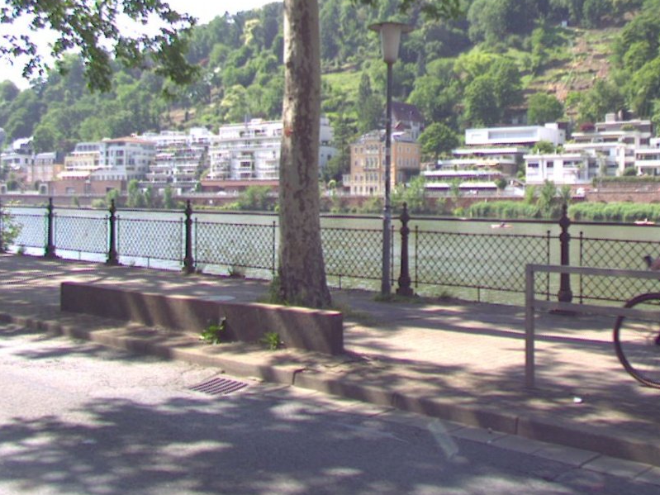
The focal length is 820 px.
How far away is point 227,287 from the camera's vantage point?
447 inches

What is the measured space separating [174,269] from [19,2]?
9134 mm

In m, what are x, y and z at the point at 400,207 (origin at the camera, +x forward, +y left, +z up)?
(11.59, -1.00, 0.55)

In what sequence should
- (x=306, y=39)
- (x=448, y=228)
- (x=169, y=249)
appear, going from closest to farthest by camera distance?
(x=306, y=39) → (x=448, y=228) → (x=169, y=249)

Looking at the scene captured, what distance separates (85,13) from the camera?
22646 millimetres

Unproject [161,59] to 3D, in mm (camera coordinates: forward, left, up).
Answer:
(21466, 4389, 4794)

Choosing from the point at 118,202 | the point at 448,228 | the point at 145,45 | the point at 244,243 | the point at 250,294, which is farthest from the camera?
the point at 145,45

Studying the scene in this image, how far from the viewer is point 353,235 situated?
12266mm

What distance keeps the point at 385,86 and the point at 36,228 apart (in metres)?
10.8

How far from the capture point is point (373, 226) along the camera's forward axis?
11.9 meters

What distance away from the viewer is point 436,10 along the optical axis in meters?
13.8

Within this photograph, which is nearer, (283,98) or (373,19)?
(283,98)

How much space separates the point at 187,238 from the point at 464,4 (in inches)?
249

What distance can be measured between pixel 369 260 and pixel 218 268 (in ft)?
11.4

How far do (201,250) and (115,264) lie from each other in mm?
1726

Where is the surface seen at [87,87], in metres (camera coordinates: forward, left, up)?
(20.20, 5.92, 3.80)

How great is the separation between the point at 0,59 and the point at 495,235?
1524 cm

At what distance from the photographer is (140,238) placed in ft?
51.8

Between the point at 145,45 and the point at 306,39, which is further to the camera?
the point at 145,45

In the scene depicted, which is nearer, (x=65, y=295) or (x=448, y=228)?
(x=65, y=295)

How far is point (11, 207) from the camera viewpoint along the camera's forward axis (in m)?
23.5

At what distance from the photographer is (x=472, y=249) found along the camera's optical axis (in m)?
10.8

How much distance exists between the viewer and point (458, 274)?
11035 millimetres
